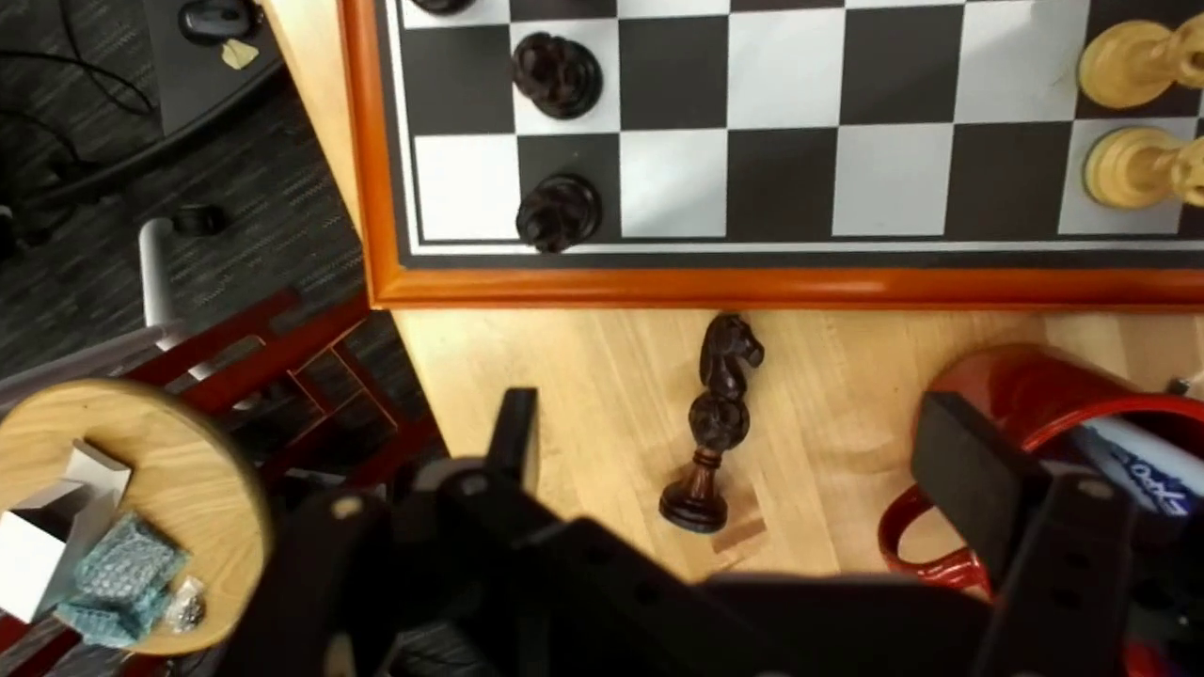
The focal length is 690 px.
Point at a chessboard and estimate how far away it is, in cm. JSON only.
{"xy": [825, 149], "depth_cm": 25.2}
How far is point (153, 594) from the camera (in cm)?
76.0
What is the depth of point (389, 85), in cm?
26.3
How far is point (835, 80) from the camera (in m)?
0.246
